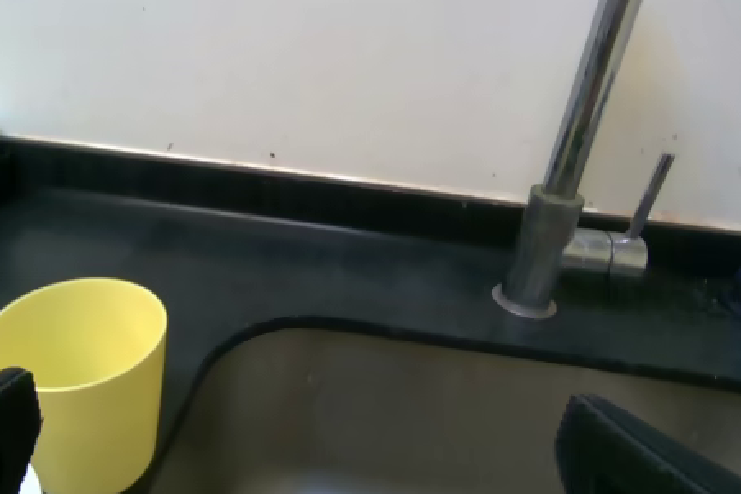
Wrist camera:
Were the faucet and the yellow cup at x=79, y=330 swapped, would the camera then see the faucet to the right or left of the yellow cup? Left.
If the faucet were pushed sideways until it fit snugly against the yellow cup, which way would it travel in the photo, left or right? Left.
